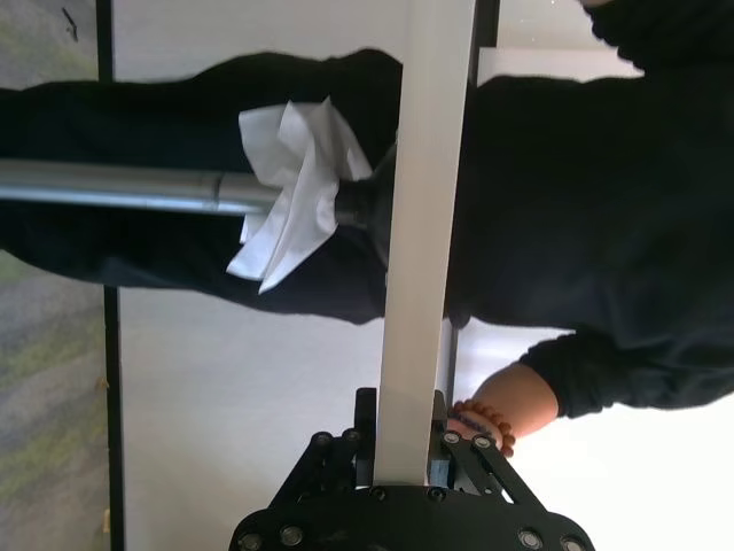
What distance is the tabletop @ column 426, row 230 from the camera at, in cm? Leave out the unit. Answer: 11.6
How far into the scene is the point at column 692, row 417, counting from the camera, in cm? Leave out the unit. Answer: 115.4
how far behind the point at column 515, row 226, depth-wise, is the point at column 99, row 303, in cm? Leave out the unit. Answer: 72.0
